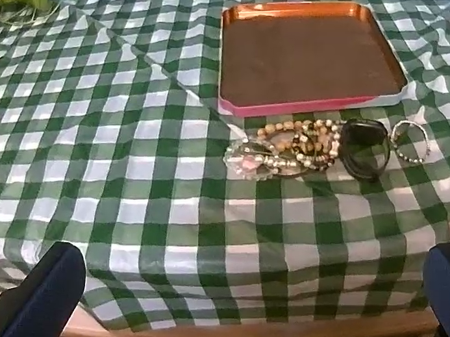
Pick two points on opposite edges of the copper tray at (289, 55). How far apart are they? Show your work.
True size ≈ 25.8 cm
Opposite edges: (221, 61), (392, 51)
Size in pixels = √((392 - 221)² + (61 - 51)²) = 171 px
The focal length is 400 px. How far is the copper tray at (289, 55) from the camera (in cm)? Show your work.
Depth = focal length × true size / size in pixels = 400 × 25.8 / 171 = 60.4 cm
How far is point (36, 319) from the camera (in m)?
0.084
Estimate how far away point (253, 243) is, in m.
0.379
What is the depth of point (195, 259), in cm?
37.0
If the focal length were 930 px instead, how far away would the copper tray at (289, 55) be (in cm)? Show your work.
Depth = focal length × true size / size in pixels = 930 × 25.8 / 171 = 140.3 cm
